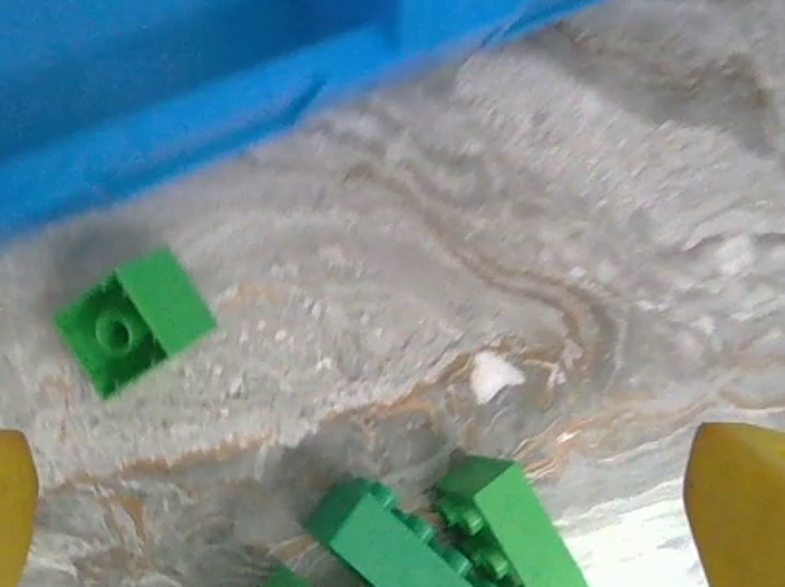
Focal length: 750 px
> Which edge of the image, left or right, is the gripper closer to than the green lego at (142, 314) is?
Right.
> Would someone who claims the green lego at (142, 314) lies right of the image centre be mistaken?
Yes.
